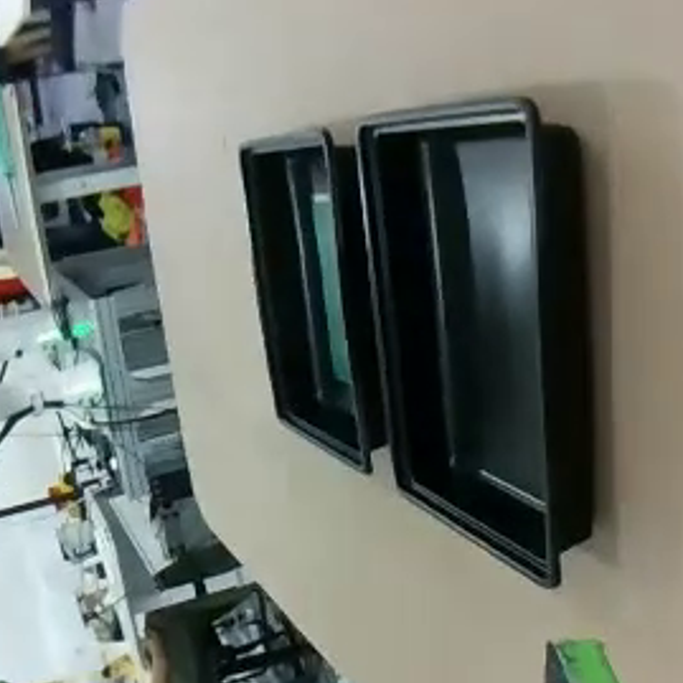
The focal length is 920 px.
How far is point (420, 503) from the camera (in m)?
0.46
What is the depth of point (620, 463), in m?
0.35
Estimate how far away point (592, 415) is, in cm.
35.7
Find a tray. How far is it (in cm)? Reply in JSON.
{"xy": [476, 217], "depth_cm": 39.6}
